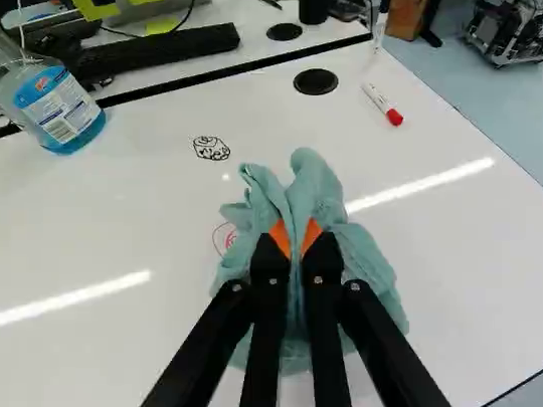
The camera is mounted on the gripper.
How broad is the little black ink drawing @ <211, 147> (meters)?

Roughly 0.065 m.

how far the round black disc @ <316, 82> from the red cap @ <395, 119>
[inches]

Roughly 7.0 in.

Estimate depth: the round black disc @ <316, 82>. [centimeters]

Roughly 47.5 cm.

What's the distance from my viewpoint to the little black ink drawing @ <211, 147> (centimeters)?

Roughly 39.8 cm.

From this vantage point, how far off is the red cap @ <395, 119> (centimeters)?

Roughly 39.1 cm.

